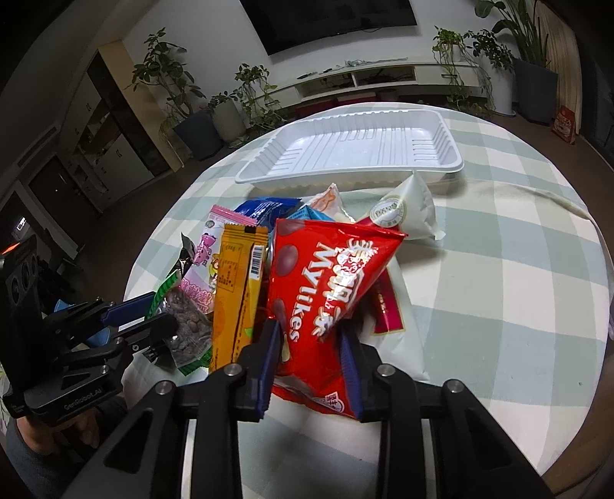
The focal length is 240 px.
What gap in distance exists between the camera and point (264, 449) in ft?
0.378

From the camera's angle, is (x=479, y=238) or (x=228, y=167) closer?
(x=479, y=238)

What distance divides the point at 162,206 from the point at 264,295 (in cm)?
228.9

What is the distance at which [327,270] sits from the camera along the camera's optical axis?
106mm

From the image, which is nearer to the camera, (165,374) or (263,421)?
(263,421)

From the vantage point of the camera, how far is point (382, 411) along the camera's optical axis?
61 mm

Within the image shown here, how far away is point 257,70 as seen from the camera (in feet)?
4.687

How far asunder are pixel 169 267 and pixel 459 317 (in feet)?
1.066

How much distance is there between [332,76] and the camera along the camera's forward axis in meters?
1.499

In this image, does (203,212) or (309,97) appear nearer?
(203,212)

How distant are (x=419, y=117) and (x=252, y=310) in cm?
35.6

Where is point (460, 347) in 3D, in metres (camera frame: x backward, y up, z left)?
(-0.117, -0.050, -0.094)

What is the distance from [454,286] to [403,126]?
0.944ft

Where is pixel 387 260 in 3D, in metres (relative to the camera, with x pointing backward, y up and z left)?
(-0.104, 0.003, -0.037)

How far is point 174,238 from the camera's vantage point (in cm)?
32.4

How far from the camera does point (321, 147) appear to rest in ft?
1.097

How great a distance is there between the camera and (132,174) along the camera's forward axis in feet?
8.599

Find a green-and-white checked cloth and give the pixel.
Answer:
(517,237)
